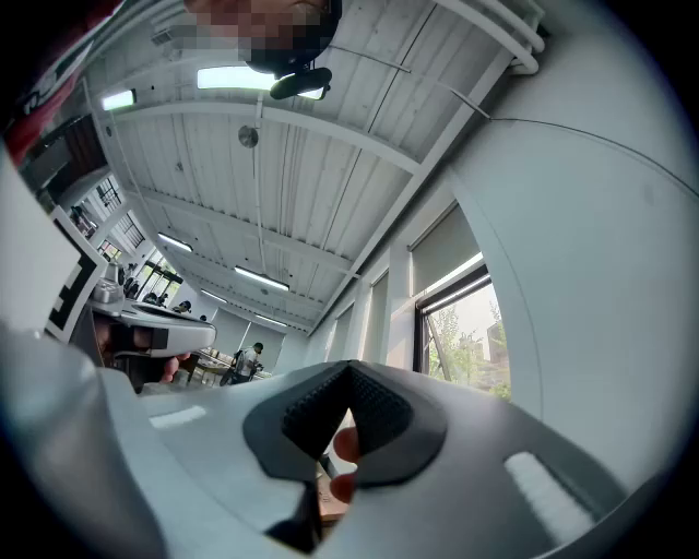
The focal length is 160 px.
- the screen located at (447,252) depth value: 1.1 metres
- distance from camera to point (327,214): 1.9 metres
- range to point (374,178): 1.5 metres
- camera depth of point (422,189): 1.4 metres
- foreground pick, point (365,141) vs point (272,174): point (365,141)
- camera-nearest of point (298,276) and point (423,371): point (423,371)
